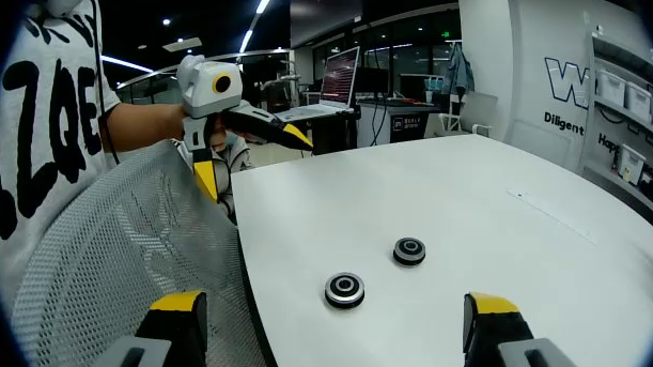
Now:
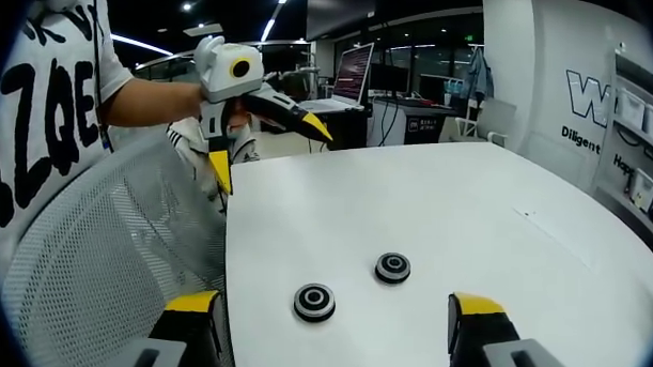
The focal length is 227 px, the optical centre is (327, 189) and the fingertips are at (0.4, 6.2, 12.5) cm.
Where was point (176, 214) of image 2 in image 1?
[178, 223]
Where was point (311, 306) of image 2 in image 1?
[343, 293]
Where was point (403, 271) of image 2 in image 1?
[419, 253]
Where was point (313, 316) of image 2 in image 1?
[346, 303]
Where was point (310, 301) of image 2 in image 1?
[341, 288]
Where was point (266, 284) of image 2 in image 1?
[291, 278]
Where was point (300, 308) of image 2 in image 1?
[332, 296]
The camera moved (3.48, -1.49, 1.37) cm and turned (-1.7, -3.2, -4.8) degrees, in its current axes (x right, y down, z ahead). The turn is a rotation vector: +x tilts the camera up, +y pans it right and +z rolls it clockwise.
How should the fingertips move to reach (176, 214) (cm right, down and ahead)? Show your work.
In image 1: (178, 223)
Lens distortion: too large to triangulate
Estimated depth ~ 24.5 cm
Right of the camera ~ -19.5 cm
Down from the camera ~ 3.2 cm
From the fingertips = (right, down, depth) - fingertips = (-19.5, 3.2, 24.5) - (0.4, 6.2, 12.5) = (-19.9, -3.0, 12.0) cm
Would closing now pinch that exact spot? no
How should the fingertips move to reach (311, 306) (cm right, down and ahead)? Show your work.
In image 1: (343, 293)
Lens distortion: small
Corrected for the turn = (343, 293) rotated by (1.7, 3.2, 4.8) degrees = (347, 287)
Parallax in x = 347 - 311 = 36 px
Pixels from centre = 347 - 327 = 20 px
Depth = (focal length * move right - pixels from centre * move ahead) / parallax = (227 * 3.48 - 20 * 1.37) / 36 = (789.96 - 27.4) / 36 = 762.56 / 36 = 21.2 cm
Right of the camera ~ -1.7 cm
Down from the camera ~ 12.0 cm
From the fingertips = (right, down, depth) - fingertips = (-1.7, 12.0, 21.2) - (0.4, 6.2, 12.5) = (-2.1, 5.8, 8.7) cm
Would closing now pinch that exact spot? no
